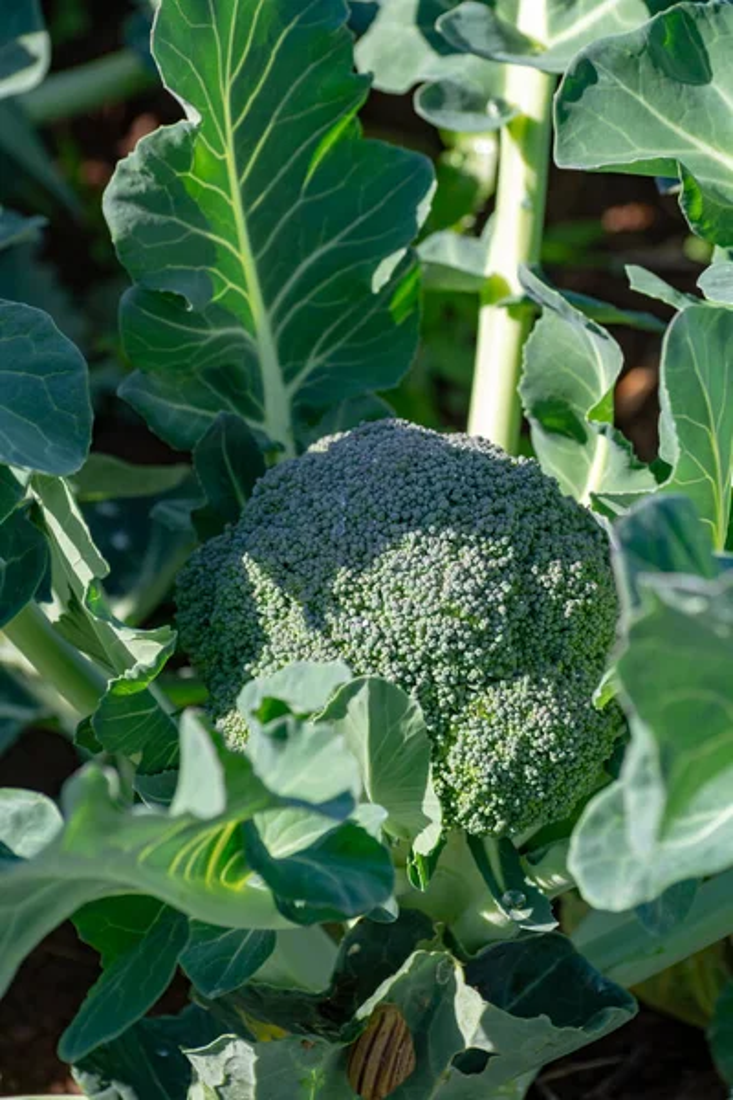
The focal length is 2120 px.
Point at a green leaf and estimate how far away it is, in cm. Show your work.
Pixel: (442, 1012)
Edge pixels: (229, 1020), (633, 1001)
Span in pixels = sqrt((633 - 229)**2 + (1020 - 1001)**2) = 404 px
Physical span ~ 13.4 cm
Depth = focal length * physical span / span in pixels = 2120 * 13.4 / 404 = 70.3 cm
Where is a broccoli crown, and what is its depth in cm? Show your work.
Pixel: (424, 607)
Edge pixels: (248, 505), (618, 717)
Span in pixels = sqrt((618 - 248)**2 + (717 - 505)**2) = 426 px
Physical span ~ 14.1 cm
Depth = focal length * physical span / span in pixels = 2120 * 14.1 / 426 = 70.2 cm
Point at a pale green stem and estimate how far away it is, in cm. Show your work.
Pixel: (514, 250)
Edge pixels: (492, 440), (536, 0)
Span in pixels = sqrt((536 - 492)**2 + (440 - 0)**2) = 442 px
Physical span ~ 17.5 cm
Depth = focal length * physical span / span in pixels = 2120 * 17.5 / 442 = 83.9 cm
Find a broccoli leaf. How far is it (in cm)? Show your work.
Pixel: (576, 402)
Edge pixels: (530, 272), (603, 495)
Span in pixels = sqrt((603 - 530)**2 + (495 - 272)**2) = 235 px
Physical span ~ 8.6 cm
Depth = focal length * physical span / span in pixels = 2120 * 8.6 / 235 = 77.6 cm
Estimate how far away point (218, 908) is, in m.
0.619
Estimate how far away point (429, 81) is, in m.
0.853
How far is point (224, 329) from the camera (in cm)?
78.9
